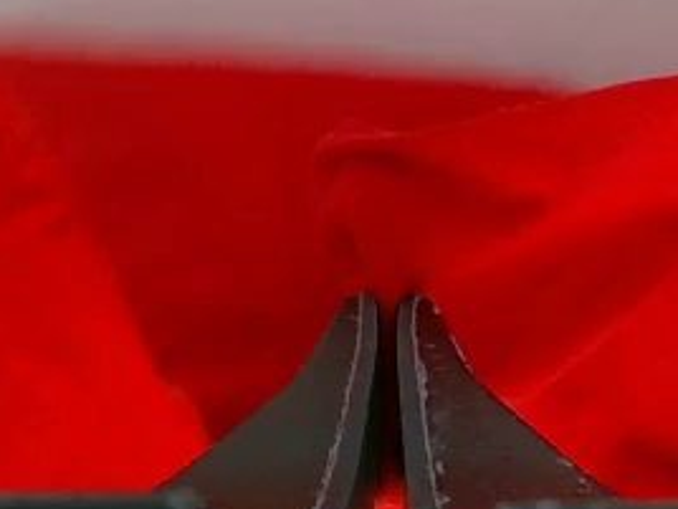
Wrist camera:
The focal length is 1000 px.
1. How far from the camera would you say the spot at <656, 452> is (centimetres)? No need to be exact.
32 cm.
2. how far is it the spot at <656, 452> to the spot at <471, 29>
In centimetres, please. No need to be exact.
Around 15 cm, point to point.
3. distance camera the spot at <466, 429>
In centimetres, please. No need to be exact.
That's 9 cm.
4. Distance between the spot at <125, 163> and the spot at <466, 429> please
In centimetres, please. No need to be exact.
They're about 22 cm apart.
5. does the spot at <530, 490> sit closer to the lens than the spot at <41, 434> does
yes
